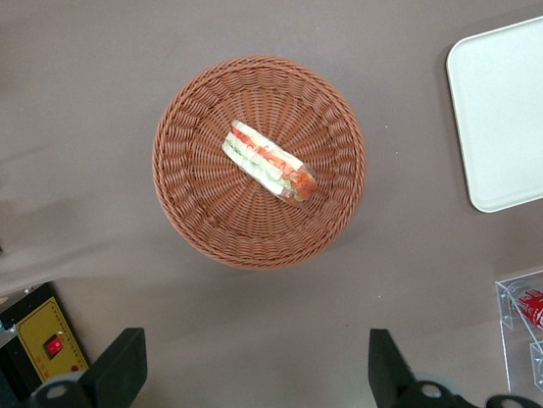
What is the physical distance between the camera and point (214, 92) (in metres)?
0.530

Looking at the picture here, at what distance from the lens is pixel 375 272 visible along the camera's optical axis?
0.613 metres

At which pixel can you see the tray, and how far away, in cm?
[531, 110], 56.0 cm

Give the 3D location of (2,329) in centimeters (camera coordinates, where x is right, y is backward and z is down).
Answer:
(-34.4, -49.6, 16.0)

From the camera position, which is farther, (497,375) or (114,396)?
(497,375)

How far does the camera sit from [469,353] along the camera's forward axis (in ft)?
2.104

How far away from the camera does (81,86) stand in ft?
1.834

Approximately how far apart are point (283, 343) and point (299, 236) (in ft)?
0.658

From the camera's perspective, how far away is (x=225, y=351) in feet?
2.101

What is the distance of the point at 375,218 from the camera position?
59.5 cm

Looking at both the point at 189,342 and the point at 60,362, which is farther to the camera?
the point at 189,342

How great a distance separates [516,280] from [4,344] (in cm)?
75.9

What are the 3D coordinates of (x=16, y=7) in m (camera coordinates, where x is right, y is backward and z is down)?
(-0.347, -0.540, -0.268)

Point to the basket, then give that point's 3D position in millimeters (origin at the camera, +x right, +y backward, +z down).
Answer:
(189, 200), at (-120, -568, -5)

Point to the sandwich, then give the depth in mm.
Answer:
(268, 161), 474 mm

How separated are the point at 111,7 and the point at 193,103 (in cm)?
17.8

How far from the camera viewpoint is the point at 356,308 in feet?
2.052

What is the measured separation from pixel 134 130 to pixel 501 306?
2.160 feet

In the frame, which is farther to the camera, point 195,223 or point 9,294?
point 9,294

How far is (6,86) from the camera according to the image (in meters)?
0.560
